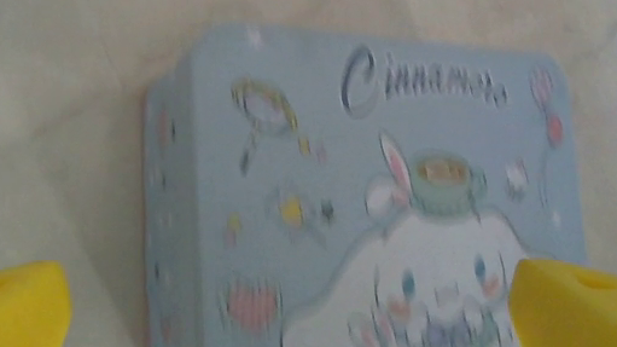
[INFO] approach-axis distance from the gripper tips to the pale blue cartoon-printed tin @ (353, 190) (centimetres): 5.4
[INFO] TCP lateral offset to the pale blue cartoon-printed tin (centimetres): right 2.1
